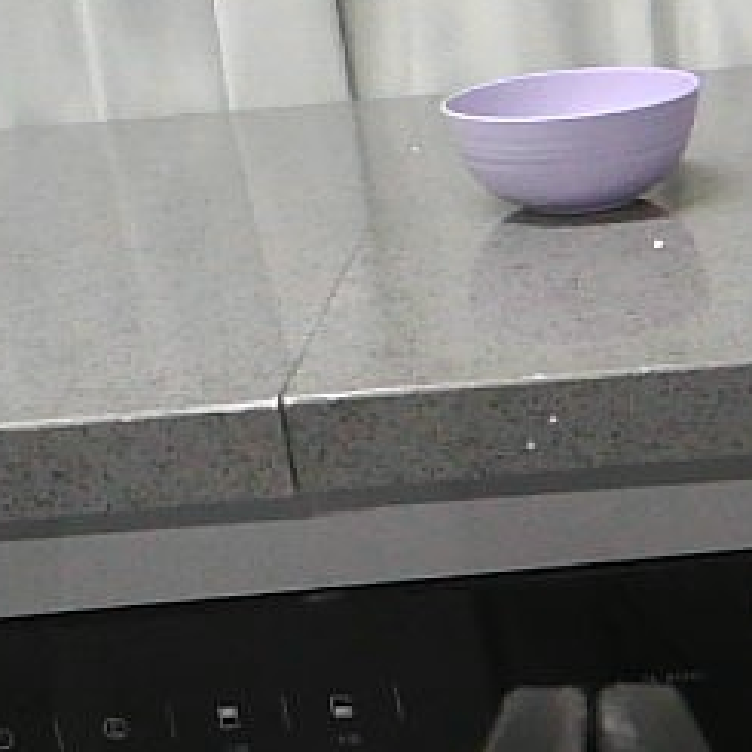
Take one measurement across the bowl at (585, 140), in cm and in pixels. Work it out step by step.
Real span ≈ 11.3 cm
Opposite edges: (457, 140), (686, 140)
Span in the image = 686 − 457 = 229 px
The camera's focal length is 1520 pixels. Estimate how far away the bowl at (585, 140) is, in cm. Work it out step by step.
Distance = focal length × real span / span in the image = 1520 × 11.3 / 229 = 75.0 cm
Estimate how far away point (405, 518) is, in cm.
59.9
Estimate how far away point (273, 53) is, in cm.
114.7
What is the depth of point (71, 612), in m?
0.618
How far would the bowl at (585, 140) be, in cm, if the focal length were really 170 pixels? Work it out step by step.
Distance = focal length × real span / span in the image = 170 × 11.3 / 229 = 8.4 cm
